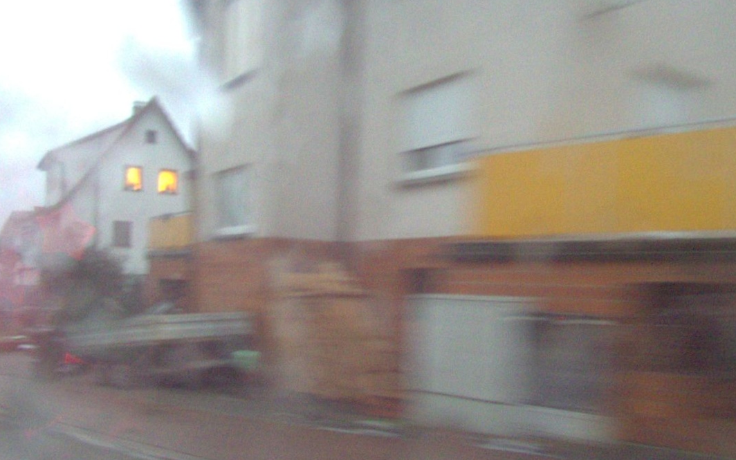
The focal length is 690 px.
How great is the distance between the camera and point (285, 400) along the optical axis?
9831 millimetres

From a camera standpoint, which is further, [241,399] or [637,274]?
[241,399]

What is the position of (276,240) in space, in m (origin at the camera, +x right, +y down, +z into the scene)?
(-1.47, 0.17, 10.99)

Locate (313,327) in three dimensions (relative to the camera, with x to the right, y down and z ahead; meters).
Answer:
(-0.81, 1.39, 10.02)

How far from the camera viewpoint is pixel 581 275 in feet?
21.7

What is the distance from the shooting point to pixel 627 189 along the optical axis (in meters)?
6.57

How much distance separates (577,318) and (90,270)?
55.9 feet

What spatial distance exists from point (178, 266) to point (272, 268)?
7895 millimetres

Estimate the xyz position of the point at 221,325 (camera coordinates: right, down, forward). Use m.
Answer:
(-2.30, 1.46, 10.67)

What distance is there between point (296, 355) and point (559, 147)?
5.09 metres

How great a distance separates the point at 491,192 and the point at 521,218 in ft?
6.32

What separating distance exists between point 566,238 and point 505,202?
2.76 feet

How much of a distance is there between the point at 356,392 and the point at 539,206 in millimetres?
3872

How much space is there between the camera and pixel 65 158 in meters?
29.4

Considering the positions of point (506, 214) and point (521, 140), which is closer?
point (506, 214)

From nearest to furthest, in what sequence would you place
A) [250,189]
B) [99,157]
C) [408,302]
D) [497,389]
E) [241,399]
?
[497,389], [241,399], [408,302], [250,189], [99,157]

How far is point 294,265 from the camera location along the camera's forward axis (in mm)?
11145

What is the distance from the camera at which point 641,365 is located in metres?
6.27

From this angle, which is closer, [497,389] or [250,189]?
[497,389]

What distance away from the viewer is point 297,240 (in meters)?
11.2

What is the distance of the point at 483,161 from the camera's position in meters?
9.30

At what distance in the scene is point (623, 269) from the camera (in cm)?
636

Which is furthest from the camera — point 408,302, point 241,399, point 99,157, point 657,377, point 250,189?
point 99,157
